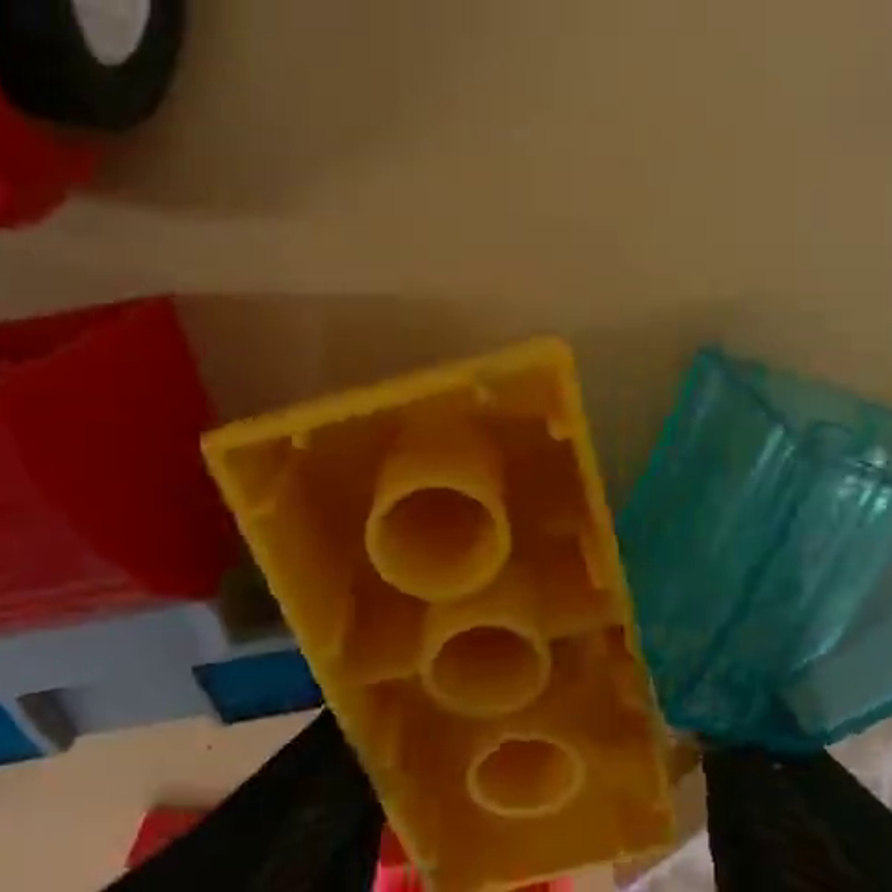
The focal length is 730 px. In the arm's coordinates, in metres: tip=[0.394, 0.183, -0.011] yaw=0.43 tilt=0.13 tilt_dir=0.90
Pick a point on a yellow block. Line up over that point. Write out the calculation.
Yellow block: pixel (588, 699)
Where the gripper would land: (549, 716)
Error right in the picture ≈ 0.003 m
Error up in the picture ≈ 0.013 m
Picture right, in the arm's axes = (cos(yaw), sin(yaw)) = (cos(0.43), sin(0.43)) = (0.909, 0.417)
Picture up, in the arm's axes = (-sin(yaw), cos(yaw)) = (-0.417, 0.909)
Move = error right × picture right + error up × picture up = 0.003 × (0.909, 0.417) + 0.013 × (-0.417, 0.909) = (-0.003, 0.013) m
Target = tip + move = (0.394, 0.183) + (-0.003, 0.013) = (0.391, 0.196) m
Length of the move = √((-0.003)² + 0.013²) = 0.013 m
Lined up to begin with (within 0.02 m)? 0.013 < 0.02, so yes
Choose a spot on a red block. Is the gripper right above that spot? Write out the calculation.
Red block: pixel (75, 476)
Where the gripper would land: (549, 716)
Error right in the picture ≈ -0.040 m
Error up in the picture ≈ 0.045 m
Picture right, in the arm's axes = (cos(yaw), sin(yaw)) = (cos(0.43), sin(0.43)) = (0.909, 0.417)
Picture up, in the arm's axes = (-sin(yaw), cos(yaw)) = (-0.417, 0.909)
Move = error right × picture right + error up × picture up = -0.040 × (0.909, 0.417) + 0.045 × (-0.417, 0.909) = (-0.055, 0.024) m
Target = tip + move = (0.394, 0.183) + (-0.055, 0.024) = (0.339, 0.207) m
Length of the move = √((-0.055)² + 0.024²) = 0.060 m
Lined up (within 0.02 m)? 0.060 ≥ 0.02, so no
